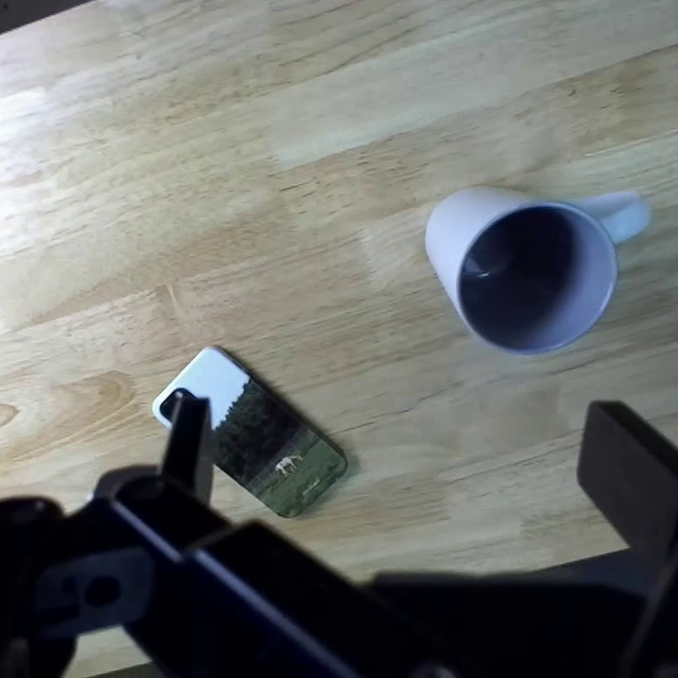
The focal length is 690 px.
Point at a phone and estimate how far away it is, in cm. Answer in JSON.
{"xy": [277, 452], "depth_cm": 53.4}
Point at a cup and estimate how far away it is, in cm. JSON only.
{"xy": [465, 226], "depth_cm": 38.1}
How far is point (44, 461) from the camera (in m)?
0.552
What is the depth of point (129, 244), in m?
0.492
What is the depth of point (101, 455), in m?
0.549
